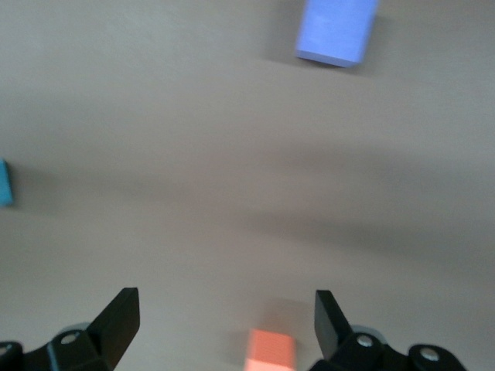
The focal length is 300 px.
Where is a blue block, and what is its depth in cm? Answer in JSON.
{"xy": [336, 26], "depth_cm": 27.6}
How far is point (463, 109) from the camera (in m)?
0.337
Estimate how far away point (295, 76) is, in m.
0.345
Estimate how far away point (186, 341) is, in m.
0.484
